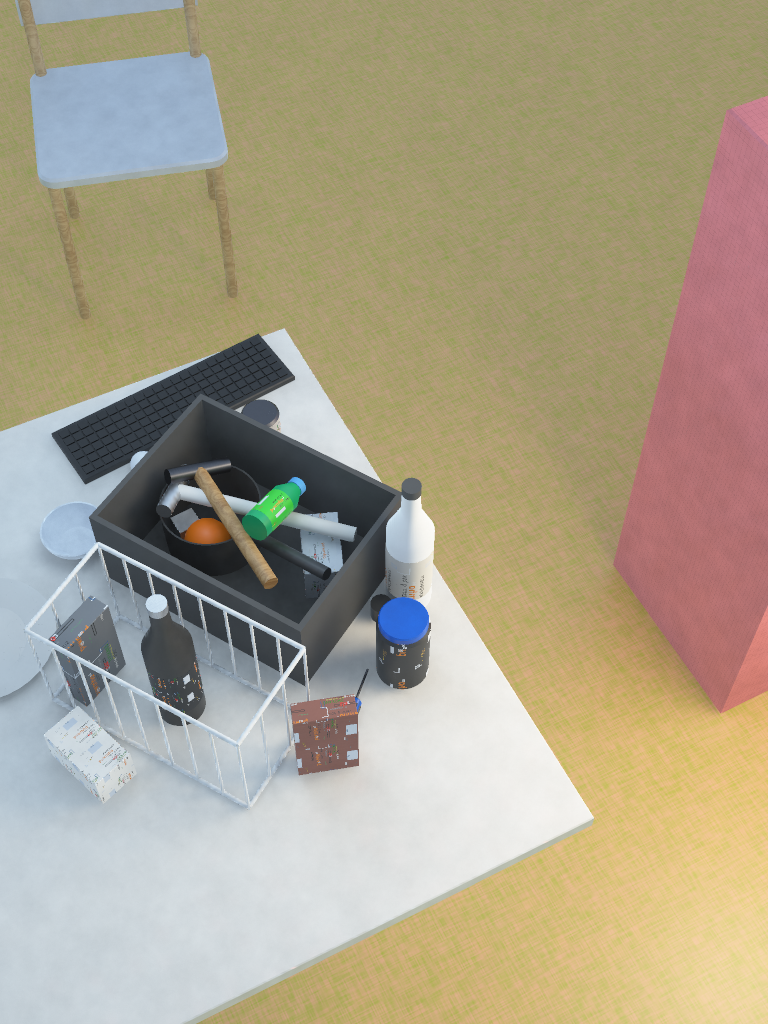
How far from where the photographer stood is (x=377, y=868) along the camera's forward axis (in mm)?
2014

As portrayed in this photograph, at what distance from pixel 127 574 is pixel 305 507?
1.284 feet

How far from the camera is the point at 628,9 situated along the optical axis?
429.4 cm

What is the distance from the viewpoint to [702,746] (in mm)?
2828

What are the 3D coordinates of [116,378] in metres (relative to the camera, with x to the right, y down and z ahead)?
(-0.661, -0.330, 3.405)

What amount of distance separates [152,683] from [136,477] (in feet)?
1.181

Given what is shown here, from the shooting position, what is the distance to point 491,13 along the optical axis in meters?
4.281

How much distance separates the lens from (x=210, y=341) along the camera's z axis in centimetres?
347.8

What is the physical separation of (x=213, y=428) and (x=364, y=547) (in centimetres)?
39.6

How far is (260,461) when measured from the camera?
2.356m

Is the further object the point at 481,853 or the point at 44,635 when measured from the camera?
the point at 44,635

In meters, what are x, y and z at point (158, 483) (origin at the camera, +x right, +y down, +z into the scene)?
(-0.378, -0.048, 2.308)

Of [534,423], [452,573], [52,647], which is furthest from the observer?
[534,423]

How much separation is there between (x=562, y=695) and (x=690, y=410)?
71.3 centimetres

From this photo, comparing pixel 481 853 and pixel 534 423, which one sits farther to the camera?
pixel 534 423

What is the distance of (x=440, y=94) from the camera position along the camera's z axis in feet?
13.287

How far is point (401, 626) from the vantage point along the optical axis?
2.075m
